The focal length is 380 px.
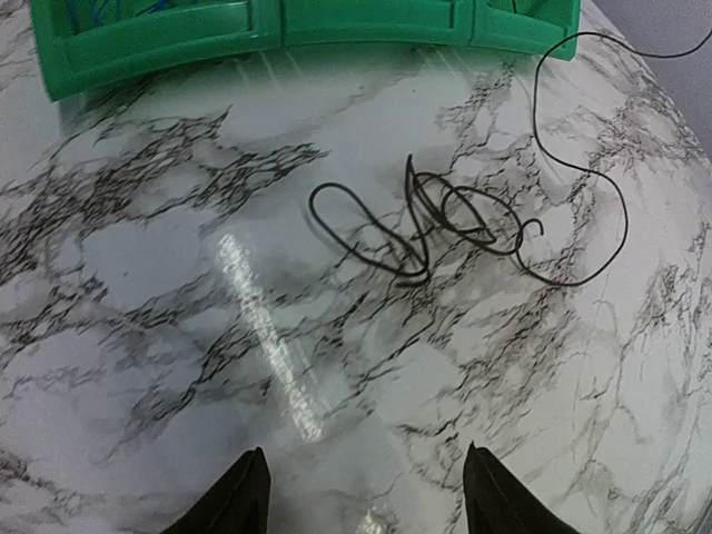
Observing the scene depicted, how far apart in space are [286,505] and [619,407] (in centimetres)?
20.0

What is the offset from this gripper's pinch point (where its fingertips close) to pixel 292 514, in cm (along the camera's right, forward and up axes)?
(-3.0, 3.6, -4.4)

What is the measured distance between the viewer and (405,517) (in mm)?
139

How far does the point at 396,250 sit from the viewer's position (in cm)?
17.5

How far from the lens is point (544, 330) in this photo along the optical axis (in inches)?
7.34

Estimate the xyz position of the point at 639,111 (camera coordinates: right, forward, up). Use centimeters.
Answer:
(30.9, 31.5, 18.2)

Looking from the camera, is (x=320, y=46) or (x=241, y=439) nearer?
(x=241, y=439)

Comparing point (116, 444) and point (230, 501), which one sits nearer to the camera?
point (230, 501)

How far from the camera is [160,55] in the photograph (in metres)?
0.138

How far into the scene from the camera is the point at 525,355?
179 millimetres

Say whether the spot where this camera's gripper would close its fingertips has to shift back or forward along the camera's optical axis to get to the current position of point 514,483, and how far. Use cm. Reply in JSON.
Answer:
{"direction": "back", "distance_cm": 2.4}

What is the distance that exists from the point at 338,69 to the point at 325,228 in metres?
0.107

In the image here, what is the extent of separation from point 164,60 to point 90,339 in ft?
0.429

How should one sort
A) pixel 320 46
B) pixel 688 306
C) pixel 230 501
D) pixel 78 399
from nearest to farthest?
pixel 230 501 → pixel 78 399 → pixel 320 46 → pixel 688 306

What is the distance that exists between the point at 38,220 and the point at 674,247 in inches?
17.78

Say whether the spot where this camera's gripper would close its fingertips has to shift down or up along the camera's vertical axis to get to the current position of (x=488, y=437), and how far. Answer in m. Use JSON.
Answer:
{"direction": "down", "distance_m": 0.024}

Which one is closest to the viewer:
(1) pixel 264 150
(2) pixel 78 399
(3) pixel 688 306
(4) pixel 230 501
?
(4) pixel 230 501

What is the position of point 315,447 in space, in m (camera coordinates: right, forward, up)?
(-0.019, 0.140, -0.070)

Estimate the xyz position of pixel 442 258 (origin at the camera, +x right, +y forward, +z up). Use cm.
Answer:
(3.9, 18.1, 0.8)

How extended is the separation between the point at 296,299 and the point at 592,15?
22.60 inches

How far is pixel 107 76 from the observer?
131 millimetres

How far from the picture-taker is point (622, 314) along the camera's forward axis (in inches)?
8.24

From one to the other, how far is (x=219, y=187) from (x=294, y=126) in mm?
51

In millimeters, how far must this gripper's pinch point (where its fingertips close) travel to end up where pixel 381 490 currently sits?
61

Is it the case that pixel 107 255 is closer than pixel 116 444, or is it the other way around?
pixel 116 444

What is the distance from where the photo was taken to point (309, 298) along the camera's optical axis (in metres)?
0.157

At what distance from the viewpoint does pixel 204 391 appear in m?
0.134
